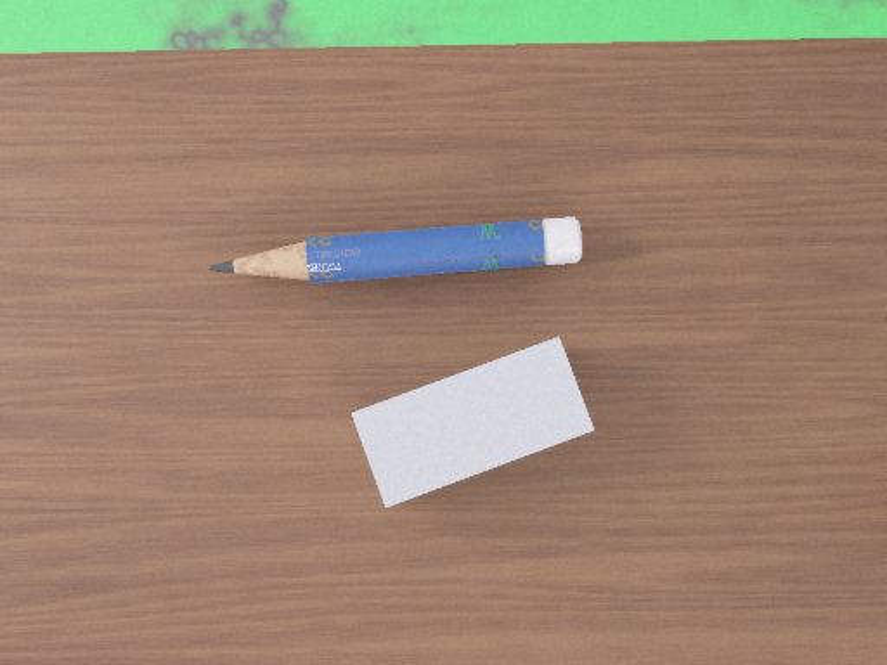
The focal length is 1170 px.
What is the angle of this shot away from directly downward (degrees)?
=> 5
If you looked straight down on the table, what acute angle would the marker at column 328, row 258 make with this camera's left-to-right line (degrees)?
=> 5
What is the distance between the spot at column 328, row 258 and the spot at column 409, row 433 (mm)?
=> 58
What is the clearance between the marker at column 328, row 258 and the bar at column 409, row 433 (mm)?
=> 23
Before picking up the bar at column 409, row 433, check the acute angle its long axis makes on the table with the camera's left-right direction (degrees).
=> 20
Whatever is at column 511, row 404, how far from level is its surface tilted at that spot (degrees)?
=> 0
